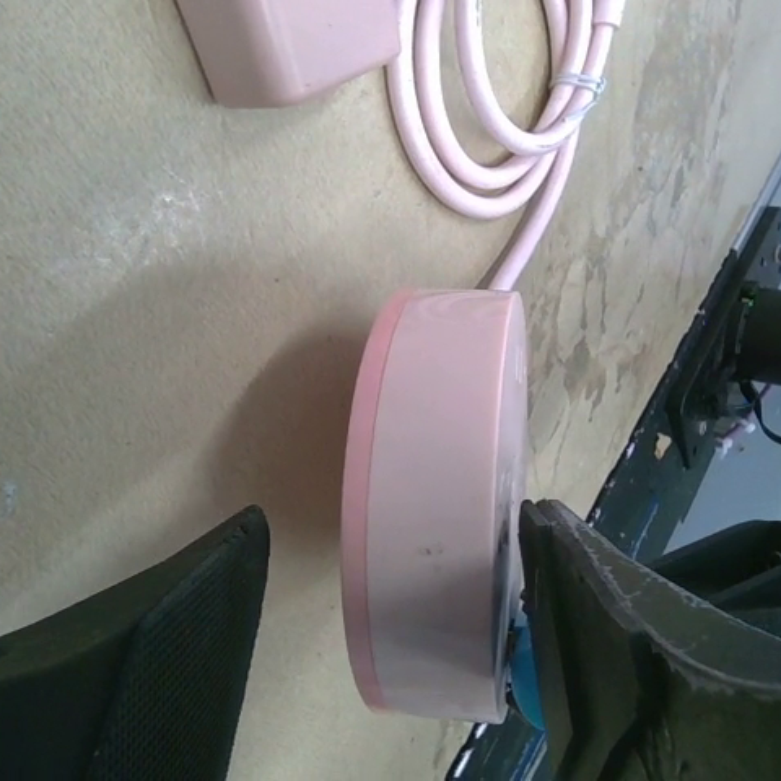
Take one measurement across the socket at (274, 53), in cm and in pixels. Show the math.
Real size ~ 4.2 cm
Edges: (196, 53), (397, 53)
Size in the image = 397 - 196 = 201 px
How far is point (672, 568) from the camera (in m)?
0.170
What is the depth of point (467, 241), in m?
0.231
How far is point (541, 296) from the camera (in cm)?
27.8
